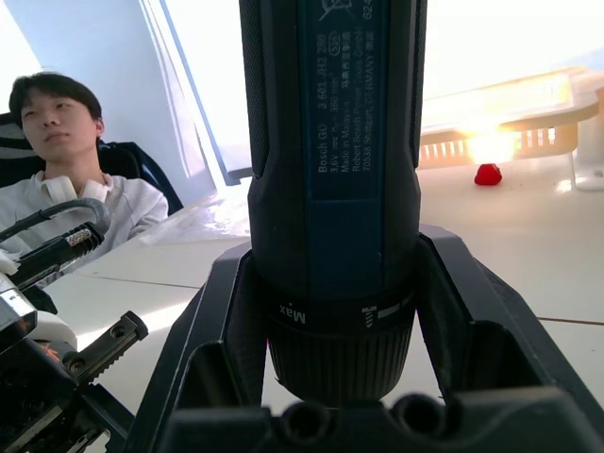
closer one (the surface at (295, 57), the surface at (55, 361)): The surface at (295, 57).
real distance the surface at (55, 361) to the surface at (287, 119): 14 cm.
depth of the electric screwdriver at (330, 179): 7 cm.
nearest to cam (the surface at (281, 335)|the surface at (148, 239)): The surface at (281, 335).
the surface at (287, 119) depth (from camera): 6 cm.
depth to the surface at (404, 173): 7 cm.
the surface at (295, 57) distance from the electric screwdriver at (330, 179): 2 cm.
